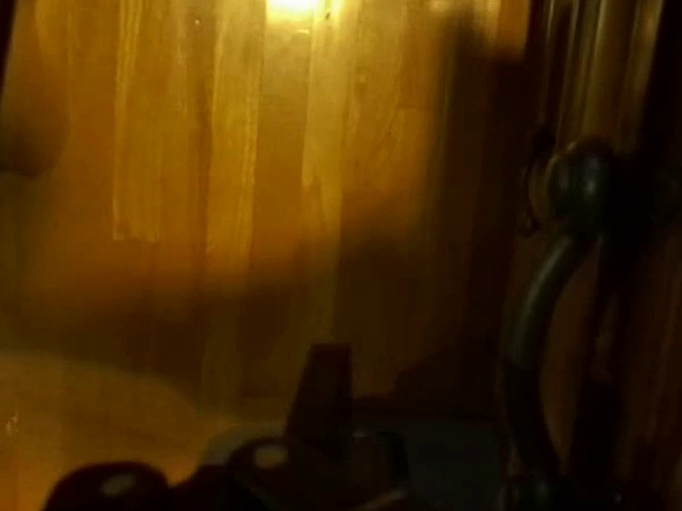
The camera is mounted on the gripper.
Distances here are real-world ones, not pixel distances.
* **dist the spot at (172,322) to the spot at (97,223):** 14 centimeters
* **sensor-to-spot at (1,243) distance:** 97 centimeters
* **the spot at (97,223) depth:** 97 centimeters
